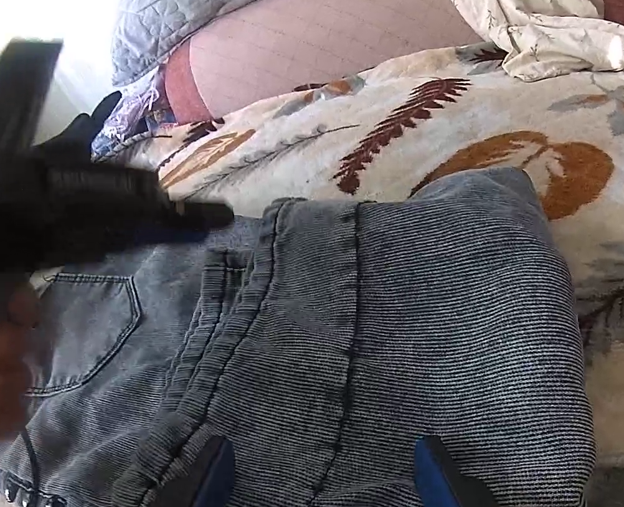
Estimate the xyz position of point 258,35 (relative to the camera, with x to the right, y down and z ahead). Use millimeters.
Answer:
(-84, -352, 532)

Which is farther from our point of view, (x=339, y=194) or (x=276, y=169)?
(x=276, y=169)

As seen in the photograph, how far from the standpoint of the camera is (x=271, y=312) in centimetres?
16.5

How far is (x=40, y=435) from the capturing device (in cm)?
17.6

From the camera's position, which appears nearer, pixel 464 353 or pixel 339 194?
pixel 464 353

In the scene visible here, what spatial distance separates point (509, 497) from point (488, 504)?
0.02 m

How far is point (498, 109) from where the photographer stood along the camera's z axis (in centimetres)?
29.3

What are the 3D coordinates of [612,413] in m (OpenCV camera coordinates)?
(0.110, 0.050, 0.098)

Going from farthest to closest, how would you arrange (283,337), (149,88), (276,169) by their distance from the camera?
(149,88), (276,169), (283,337)

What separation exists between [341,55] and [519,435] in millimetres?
541

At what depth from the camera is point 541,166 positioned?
217 mm

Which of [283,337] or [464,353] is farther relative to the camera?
[283,337]

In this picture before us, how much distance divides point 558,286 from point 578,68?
0.36 metres

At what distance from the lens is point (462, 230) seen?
0.471ft

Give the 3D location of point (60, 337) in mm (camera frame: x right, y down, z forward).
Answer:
(-193, 52, 242)

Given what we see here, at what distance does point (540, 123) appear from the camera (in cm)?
25.6

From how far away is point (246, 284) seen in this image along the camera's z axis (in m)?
0.18

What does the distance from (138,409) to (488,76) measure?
445mm

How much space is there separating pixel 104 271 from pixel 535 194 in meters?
0.31

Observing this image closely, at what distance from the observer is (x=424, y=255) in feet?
0.48

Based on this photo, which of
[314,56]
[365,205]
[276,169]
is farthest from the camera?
[314,56]

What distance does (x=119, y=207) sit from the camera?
12.8 centimetres

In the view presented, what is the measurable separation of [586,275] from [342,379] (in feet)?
0.41
